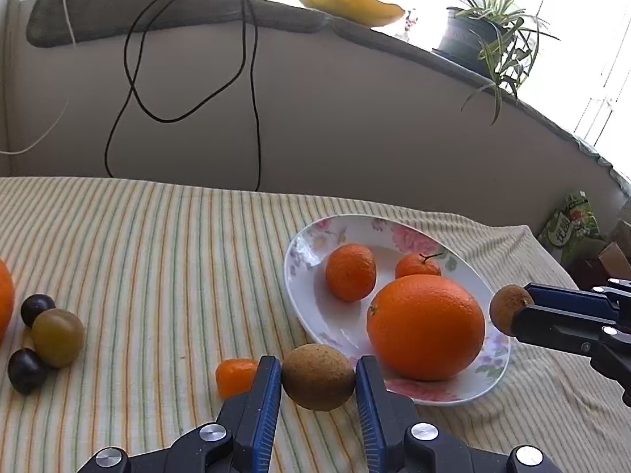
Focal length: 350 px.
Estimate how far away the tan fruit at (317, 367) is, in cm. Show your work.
Actual size ≈ 2.4 cm
Opposite edges: (317, 343), (319, 411)
Apparent size = √((319 - 317)² + (411 - 343)²) = 68 px
Distance = focal length · actual size / apparent size = 350 · 2.4 / 68 = 12.4 cm
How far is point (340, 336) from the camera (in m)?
0.215
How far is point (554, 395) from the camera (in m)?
0.241
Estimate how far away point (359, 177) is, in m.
0.578
